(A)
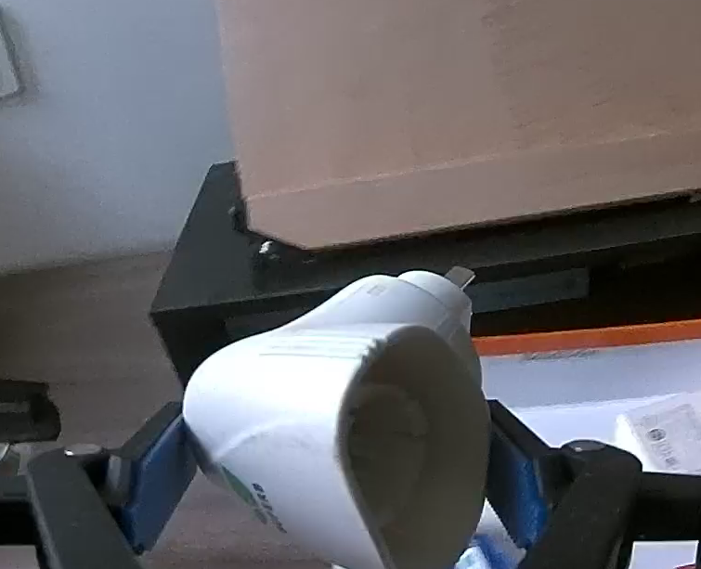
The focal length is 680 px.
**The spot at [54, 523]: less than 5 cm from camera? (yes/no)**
no

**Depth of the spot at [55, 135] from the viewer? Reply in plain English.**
The range from the camera to the spot at [55, 135] is 56.2 cm.

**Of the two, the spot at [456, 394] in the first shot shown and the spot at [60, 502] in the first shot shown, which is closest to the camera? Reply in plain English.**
Weighing the spot at [456, 394] in the first shot shown against the spot at [60, 502] in the first shot shown for camera distance, the nearer is the spot at [60, 502] in the first shot shown.

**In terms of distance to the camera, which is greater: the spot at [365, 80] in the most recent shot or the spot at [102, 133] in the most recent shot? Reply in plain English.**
Comparing how far the spot at [365, 80] in the most recent shot and the spot at [102, 133] in the most recent shot are from the camera, the farther is the spot at [102, 133] in the most recent shot.

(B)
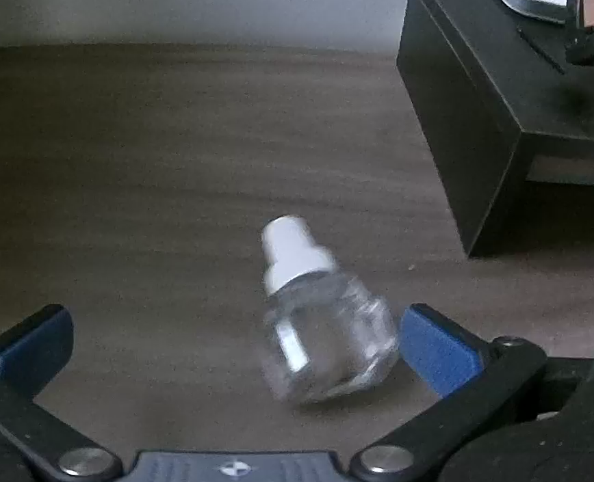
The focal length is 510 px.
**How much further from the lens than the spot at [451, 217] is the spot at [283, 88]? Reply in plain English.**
The difference in camera distance, the spot at [283, 88] minus the spot at [451, 217], is 7.3 cm.

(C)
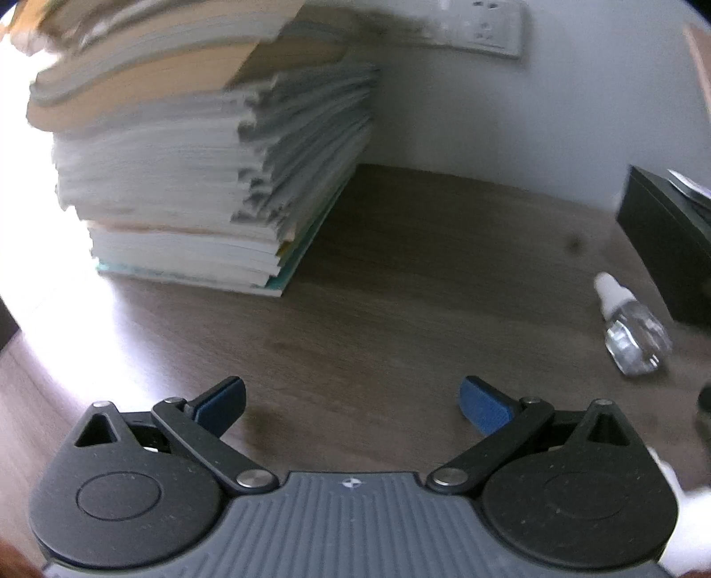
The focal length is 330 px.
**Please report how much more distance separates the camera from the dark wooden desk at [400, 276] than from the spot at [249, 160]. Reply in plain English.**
The distance from the camera to the dark wooden desk at [400, 276] minus the distance to the spot at [249, 160] comes out to 9.0 cm.

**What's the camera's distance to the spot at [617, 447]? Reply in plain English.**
Seen from the camera, the spot at [617, 447] lies at a depth of 5.7 cm.

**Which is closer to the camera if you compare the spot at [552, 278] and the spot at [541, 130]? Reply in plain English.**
Looking at the spot at [552, 278] and the spot at [541, 130], what sits nearer the lens is the spot at [552, 278].

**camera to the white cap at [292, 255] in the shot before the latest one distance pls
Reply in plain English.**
The z-distance from the camera to the white cap at [292, 255] in the shot before the latest one is 20.4 cm.

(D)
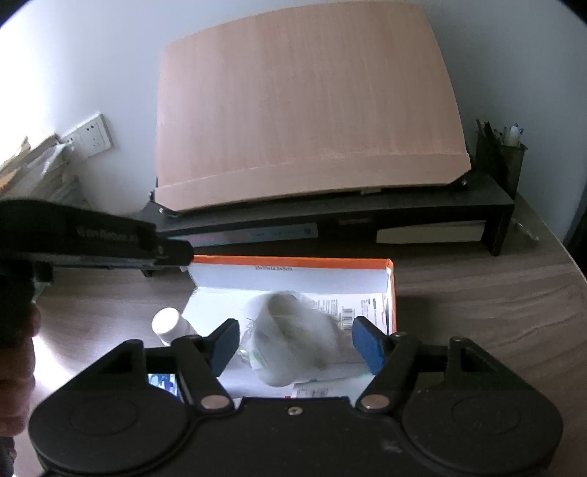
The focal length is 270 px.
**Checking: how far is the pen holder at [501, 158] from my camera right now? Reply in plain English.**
The z-distance from the camera to the pen holder at [501, 158] is 32.5 cm.

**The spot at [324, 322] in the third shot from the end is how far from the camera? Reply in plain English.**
As far as I can tell, the spot at [324, 322] in the third shot from the end is 18.5 cm from the camera.

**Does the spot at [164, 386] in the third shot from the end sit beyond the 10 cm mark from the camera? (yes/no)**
yes

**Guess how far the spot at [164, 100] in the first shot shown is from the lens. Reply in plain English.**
Along the camera's viewing axis, the spot at [164, 100] in the first shot shown is 54.4 cm out.

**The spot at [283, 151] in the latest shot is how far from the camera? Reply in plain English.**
Relative to the camera, the spot at [283, 151] in the latest shot sits at a depth of 29.8 cm.

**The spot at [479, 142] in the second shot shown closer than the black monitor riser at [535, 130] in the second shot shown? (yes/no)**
no

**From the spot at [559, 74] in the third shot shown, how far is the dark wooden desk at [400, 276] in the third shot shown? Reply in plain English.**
From the spot at [559, 74] in the third shot shown to the dark wooden desk at [400, 276] in the third shot shown it is 33.1 cm.

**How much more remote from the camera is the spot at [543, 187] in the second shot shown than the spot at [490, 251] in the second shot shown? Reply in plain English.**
The range offset of the spot at [543, 187] in the second shot shown beyond the spot at [490, 251] in the second shot shown is 3.9 cm.

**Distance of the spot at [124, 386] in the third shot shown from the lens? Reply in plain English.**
From the lens, the spot at [124, 386] in the third shot shown is about 16.6 cm away.

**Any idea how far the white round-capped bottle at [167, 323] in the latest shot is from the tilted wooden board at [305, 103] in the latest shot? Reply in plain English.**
A string stretched from the white round-capped bottle at [167, 323] in the latest shot to the tilted wooden board at [305, 103] in the latest shot would measure 27.7 cm.

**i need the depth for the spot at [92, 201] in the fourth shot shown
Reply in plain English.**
Relative to the camera, the spot at [92, 201] in the fourth shot shown sits at a depth of 55.9 cm.

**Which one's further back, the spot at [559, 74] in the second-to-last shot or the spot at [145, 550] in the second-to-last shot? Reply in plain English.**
From the camera's viewpoint, the farther of the spot at [559, 74] in the second-to-last shot and the spot at [145, 550] in the second-to-last shot is the spot at [559, 74] in the second-to-last shot.

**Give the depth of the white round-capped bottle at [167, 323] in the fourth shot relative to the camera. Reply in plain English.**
Looking through the camera, the white round-capped bottle at [167, 323] in the fourth shot is about 21.6 cm away.

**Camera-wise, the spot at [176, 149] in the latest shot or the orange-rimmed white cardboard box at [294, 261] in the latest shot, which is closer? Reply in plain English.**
Measured from the camera, the closer of the spot at [176, 149] in the latest shot and the orange-rimmed white cardboard box at [294, 261] in the latest shot is the orange-rimmed white cardboard box at [294, 261] in the latest shot.

